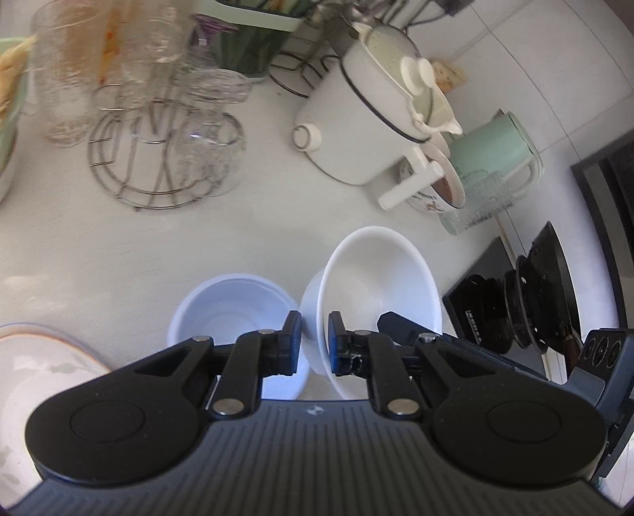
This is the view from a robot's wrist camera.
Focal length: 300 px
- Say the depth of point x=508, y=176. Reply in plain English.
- The distance between the lens and point x=508, y=176 is 0.572 m.
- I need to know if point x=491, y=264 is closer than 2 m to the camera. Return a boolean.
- true
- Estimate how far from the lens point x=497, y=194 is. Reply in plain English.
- From where the picture was taken, point x=497, y=194 is about 0.484 m away.
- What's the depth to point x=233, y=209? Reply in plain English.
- Point x=233, y=209 has a depth from the camera of 0.323 m.
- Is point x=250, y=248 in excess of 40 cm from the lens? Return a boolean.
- false
